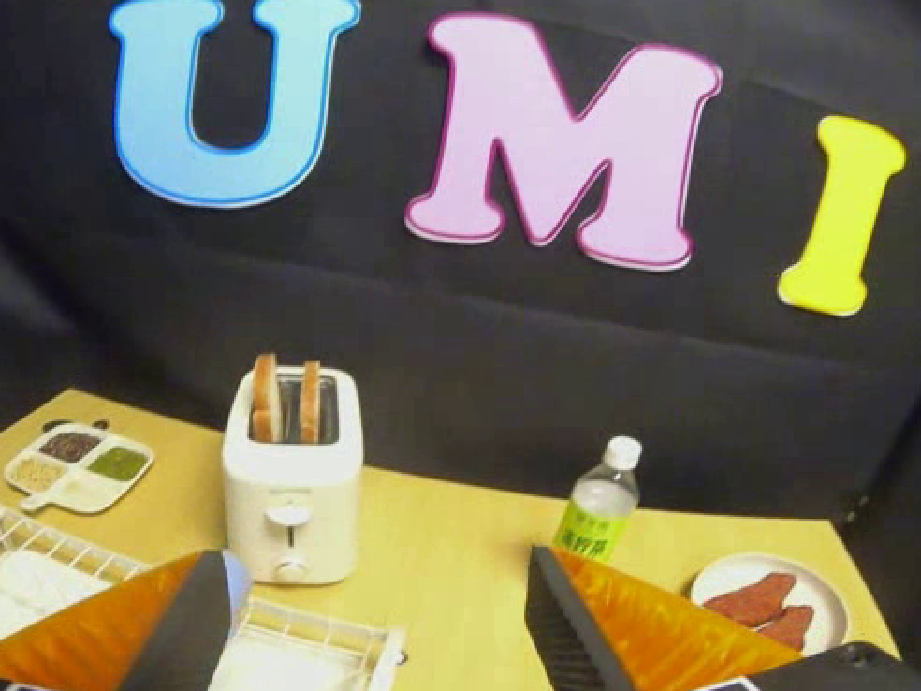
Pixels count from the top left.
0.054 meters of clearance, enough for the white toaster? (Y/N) N.
